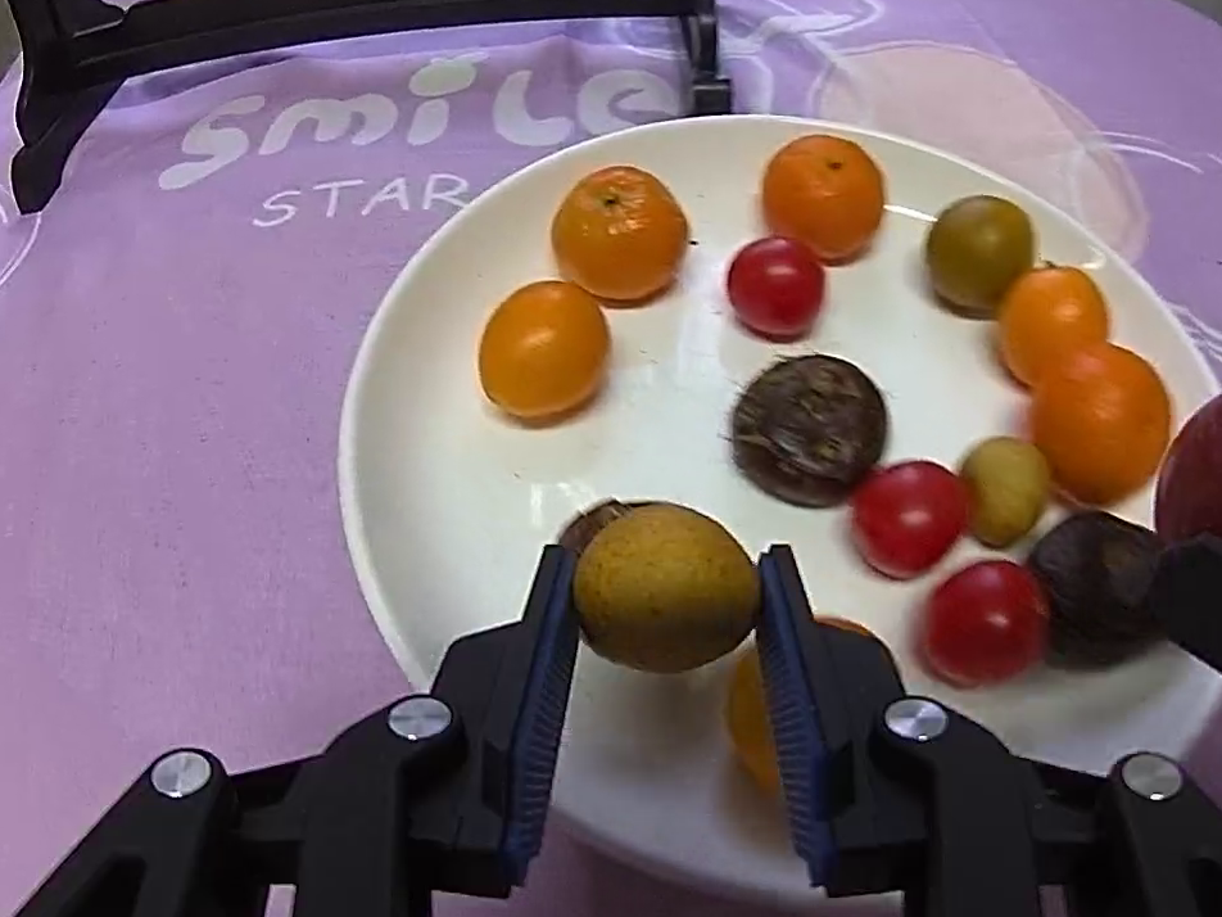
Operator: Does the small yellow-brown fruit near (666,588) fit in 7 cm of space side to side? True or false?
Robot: True.
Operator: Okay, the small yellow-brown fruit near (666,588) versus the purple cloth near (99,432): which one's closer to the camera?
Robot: The small yellow-brown fruit, by the look of it.
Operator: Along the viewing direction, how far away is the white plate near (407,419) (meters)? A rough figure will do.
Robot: Close to 0.20 m.
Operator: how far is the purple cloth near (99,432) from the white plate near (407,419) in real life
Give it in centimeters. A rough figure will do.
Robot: About 12 cm apart.
